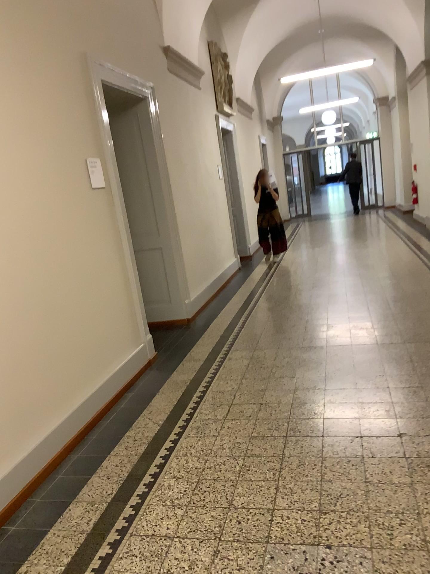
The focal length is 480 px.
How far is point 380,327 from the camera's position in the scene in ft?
13.7

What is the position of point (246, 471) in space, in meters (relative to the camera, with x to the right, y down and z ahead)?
(0.15, 0.93, 2.40)

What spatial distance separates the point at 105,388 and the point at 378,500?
196cm

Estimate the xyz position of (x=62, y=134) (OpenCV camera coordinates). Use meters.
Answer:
(-1.02, -1.01, 3.19)

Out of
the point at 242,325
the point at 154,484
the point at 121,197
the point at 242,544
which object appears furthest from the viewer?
the point at 242,325

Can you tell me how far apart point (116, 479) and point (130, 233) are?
2.89 m

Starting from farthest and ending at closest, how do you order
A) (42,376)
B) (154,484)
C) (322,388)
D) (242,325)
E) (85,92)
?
(242,325), (85,92), (322,388), (42,376), (154,484)

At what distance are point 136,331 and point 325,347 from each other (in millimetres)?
1571

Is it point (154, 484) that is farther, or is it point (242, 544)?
point (154, 484)

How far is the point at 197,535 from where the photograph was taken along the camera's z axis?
2.01 meters

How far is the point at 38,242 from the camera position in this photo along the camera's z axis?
2811mm

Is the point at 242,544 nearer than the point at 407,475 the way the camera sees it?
Yes

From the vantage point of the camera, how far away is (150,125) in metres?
4.84

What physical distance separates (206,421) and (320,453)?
79 centimetres

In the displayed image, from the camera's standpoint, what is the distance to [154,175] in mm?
4898

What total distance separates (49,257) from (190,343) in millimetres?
1916

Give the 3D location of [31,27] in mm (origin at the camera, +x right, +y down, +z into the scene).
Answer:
(-1141, -1597, 2951)

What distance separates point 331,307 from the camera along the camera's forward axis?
493 centimetres

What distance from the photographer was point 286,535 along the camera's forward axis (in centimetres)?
193

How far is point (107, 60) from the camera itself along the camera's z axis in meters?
3.91

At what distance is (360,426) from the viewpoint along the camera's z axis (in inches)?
105

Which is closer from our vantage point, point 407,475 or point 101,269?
point 407,475

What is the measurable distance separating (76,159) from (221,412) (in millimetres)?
1995
